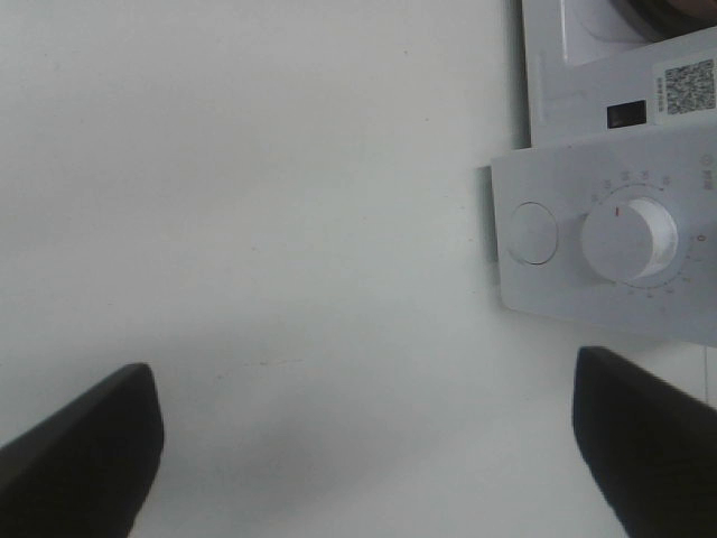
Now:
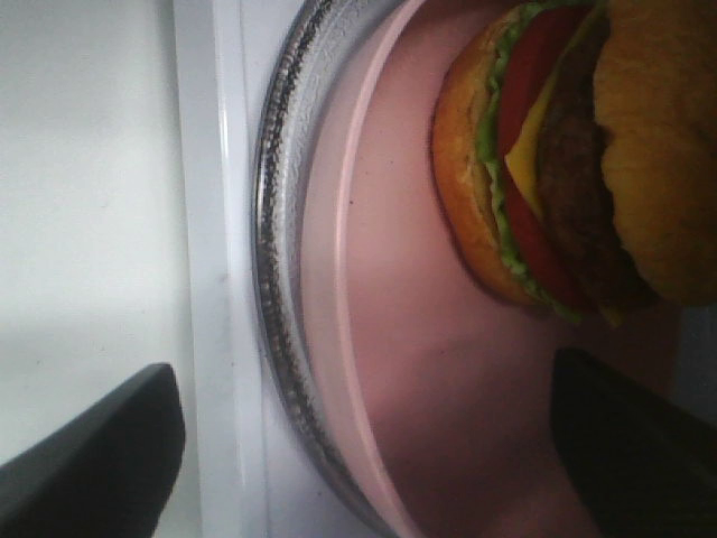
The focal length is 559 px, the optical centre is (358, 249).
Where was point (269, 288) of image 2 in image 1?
out of view
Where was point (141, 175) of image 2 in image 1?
out of view
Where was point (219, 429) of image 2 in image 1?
out of view
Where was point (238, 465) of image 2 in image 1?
out of view
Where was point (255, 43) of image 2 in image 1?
out of view
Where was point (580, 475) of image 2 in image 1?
on the gripper
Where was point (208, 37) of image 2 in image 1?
out of view
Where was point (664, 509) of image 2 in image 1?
on the gripper
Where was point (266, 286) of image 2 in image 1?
out of view
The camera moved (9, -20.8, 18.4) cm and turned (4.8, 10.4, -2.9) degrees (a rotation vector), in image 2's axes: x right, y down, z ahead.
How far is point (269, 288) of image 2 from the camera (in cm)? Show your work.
In image 1: out of view, so can't triangulate
Estimated depth ≈ 15.6 cm
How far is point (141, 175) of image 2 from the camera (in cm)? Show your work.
In image 1: out of view, so can't triangulate
Estimated depth ≈ 18.2 cm
